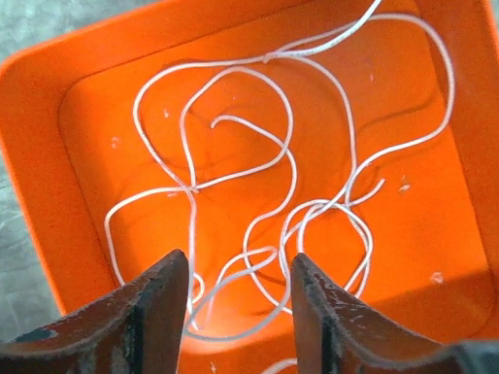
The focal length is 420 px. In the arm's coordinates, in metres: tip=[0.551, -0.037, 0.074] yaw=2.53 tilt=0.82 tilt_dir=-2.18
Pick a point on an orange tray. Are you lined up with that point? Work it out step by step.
Orange tray: at (29, 166)
Going straight down, the gripper lands at: (245, 235)
Error right in the picture ≈ -0.084 m
Error up in the picture ≈ 0.033 m
Picture right, in the arm's axes = (cos(yaw), sin(yaw)) = (cos(2.53), sin(2.53)) = (-0.819, 0.574)
Picture up, in the arm's axes = (-sin(yaw), cos(yaw)) = (-0.574, -0.819)
Move = error right * picture right + error up * picture up = -0.084 * (-0.819, 0.574) + 0.033 * (-0.574, -0.819) = (0.050, -0.075) m
Goal = tip + move = (0.551, -0.037) + (0.050, -0.075) = (0.601, -0.112) m
Length of the move = sqrt(0.050^2 + (-0.075)^2) = 0.090 m
Lined up (within 0.02 m)? 0.090 >= 0.02, so no
